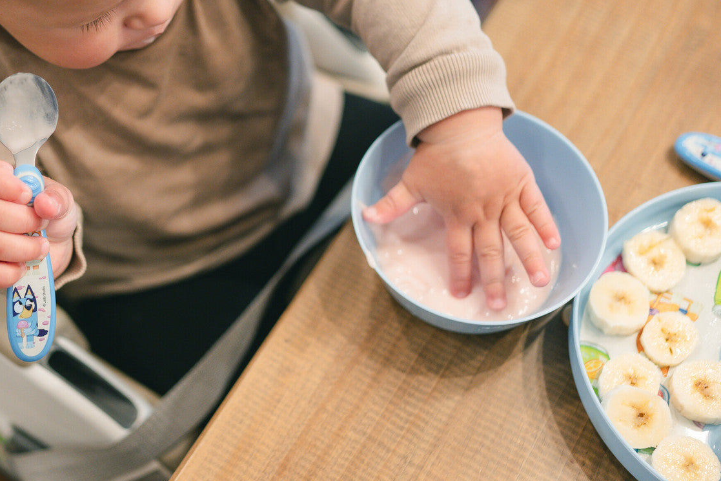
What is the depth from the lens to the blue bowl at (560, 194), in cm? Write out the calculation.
Edge pixels: (352, 221), (606, 221)
Physical span across the line of sight ≈ 20.4 cm
Span in pixels = 606 − 352 = 254 px
Focal length ≈ 670 px
Distance = focal length × physical span ÷ span in pixels = 670 × 20.4 ÷ 254 = 53.8 cm
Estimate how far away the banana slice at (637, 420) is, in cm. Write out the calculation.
Edge pixels: (605, 412), (670, 412)
Physical span across the line of sight ≈ 4.4 cm
Span in pixels = 670 − 605 = 65 px
Distance = focal length × physical span ÷ span in pixels = 670 × 4.4 ÷ 65 = 45.4 cm
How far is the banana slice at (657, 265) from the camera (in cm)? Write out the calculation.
Edge pixels: (622, 261), (685, 261)
Physical span across the line of sight ≈ 4.8 cm
Span in pixels = 685 − 622 = 63 px
Distance = focal length × physical span ÷ span in pixels = 670 × 4.8 ÷ 63 = 51.0 cm
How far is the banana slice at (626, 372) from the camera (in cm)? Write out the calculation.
Edge pixels: (598, 377), (662, 377)
Physical span across the line of sight ≈ 4.4 cm
Span in pixels = 662 − 598 = 64 px
Distance = focal length × physical span ÷ span in pixels = 670 × 4.4 ÷ 64 = 46.1 cm
